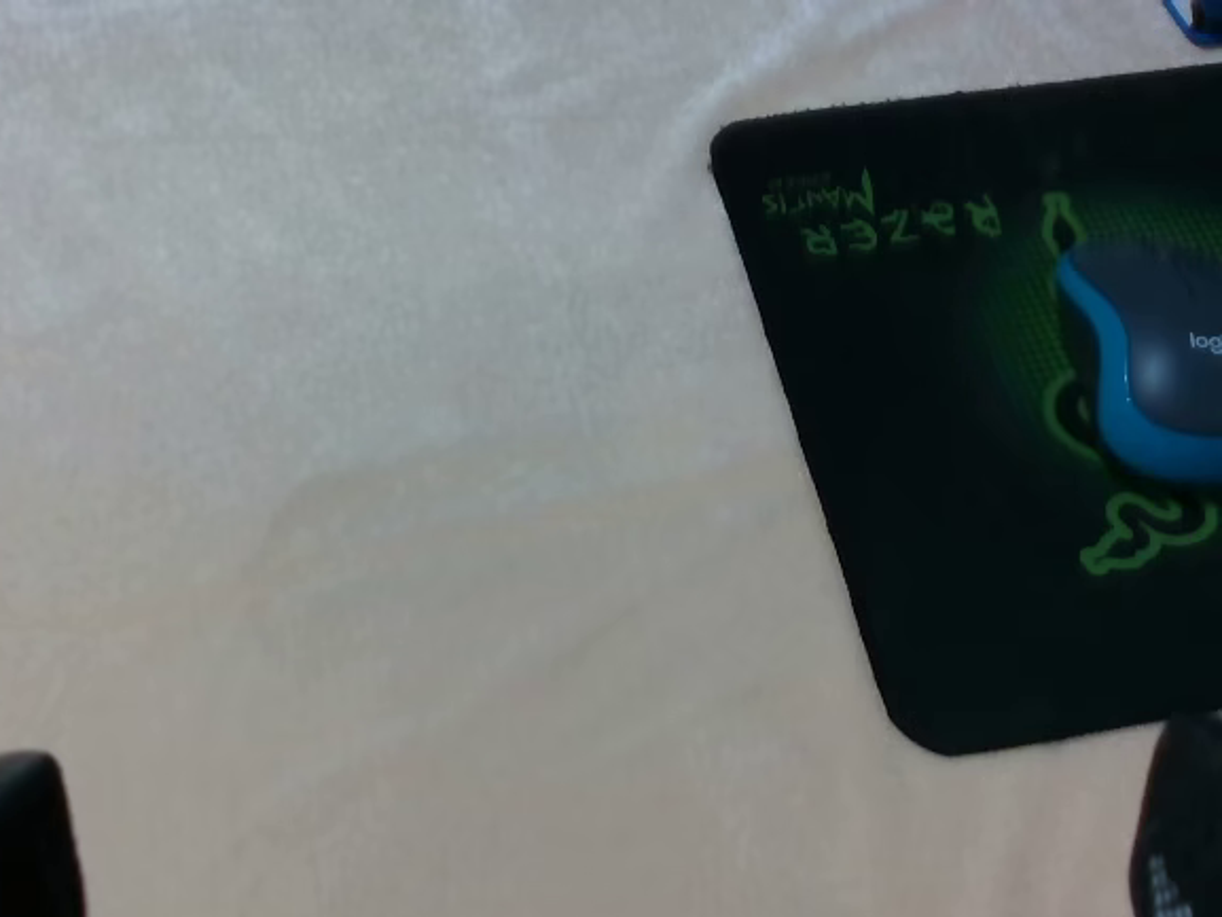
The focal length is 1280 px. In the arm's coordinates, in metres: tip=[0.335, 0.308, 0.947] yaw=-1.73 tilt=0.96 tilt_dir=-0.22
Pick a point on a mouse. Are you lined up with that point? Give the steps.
Mouse: pixel (1148, 350)
Going straight down, the gripper lands: below the picture
Offset right in the picture ≈ 0.190 m
Offset up in the picture ≈ 0.205 m
Picture right, in the arm's axes = (cos(yaw), sin(yaw)) = (cos(-1.73), sin(-1.73)) = (-0.159, -0.987)
Picture up, in the arm's axes = (-sin(yaw), cos(yaw)) = (0.987, -0.159)
Move = offset right · picture right + offset up · picture up = 0.190 · (-0.159, -0.987) + 0.205 · (0.987, -0.159) = (0.172, -0.220) m
Goal = tip + move = (0.335, 0.308) + (0.172, -0.220) = (0.507, 0.088) m
Length of the move = √(0.172² + (-0.220)²) = 0.279 m
Lined up (within 0.02 m)? 0.279 ≥ 0.02, so no
